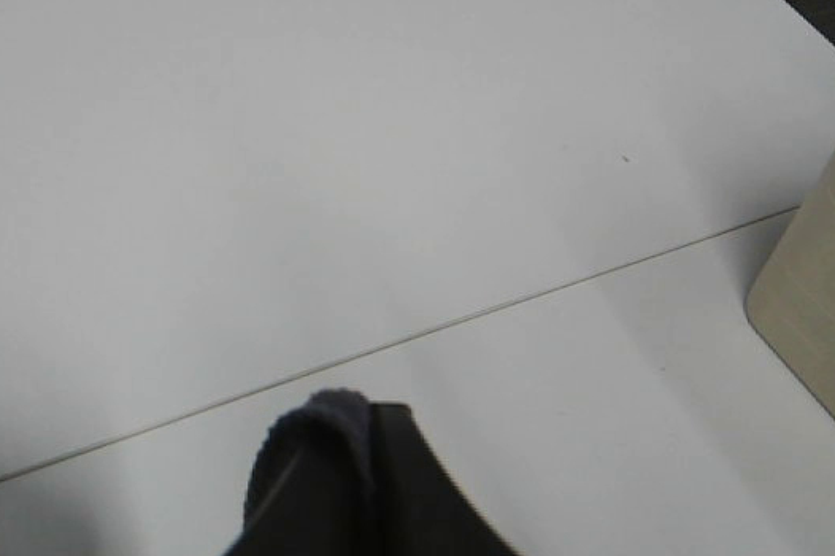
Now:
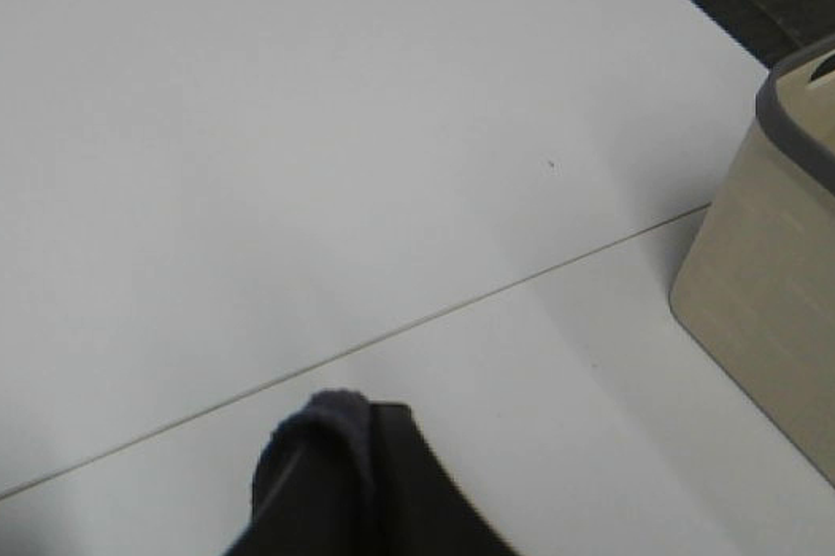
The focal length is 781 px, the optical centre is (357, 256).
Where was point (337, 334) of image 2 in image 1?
[395, 321]
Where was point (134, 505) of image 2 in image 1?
[185, 479]
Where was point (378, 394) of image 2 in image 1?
[434, 384]
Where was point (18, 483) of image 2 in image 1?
[73, 449]
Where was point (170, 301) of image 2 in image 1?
[229, 277]
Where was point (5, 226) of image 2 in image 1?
[71, 195]
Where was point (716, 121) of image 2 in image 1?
[804, 121]
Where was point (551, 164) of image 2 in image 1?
[625, 158]
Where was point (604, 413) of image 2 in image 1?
[669, 419]
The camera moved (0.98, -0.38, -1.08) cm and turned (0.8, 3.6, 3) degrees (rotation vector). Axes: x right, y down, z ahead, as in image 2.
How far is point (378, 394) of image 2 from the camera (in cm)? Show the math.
Match in image 1: (434, 384)
Lens distortion: small
With the camera's turn undone = (434, 384) rotated by (-0.8, -3.6, -3) degrees = (392, 392)
Shift in x = 392 − 378 = 14 px
Pixels from centre = 392 − 357 = 35 px
Depth = (focal length × move right − pixels from centre × move ahead) / shift = (781 × 0.98 − 35 × (-1.08)) / 14 = (765.38 − (-37.8)) / 14 = 803.18 / 14 = 57.4 cm
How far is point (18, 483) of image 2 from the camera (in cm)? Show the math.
Match in image 1: (73, 449)
Lens distortion: small
With the camera's turn undone = (73, 449) rotated by (-0.8, -3.6, -3) degrees = (26, 482)
Shift in x = 26 − 18 = 8 px, too small to triangulate
Depth ≈ 52.4 cm
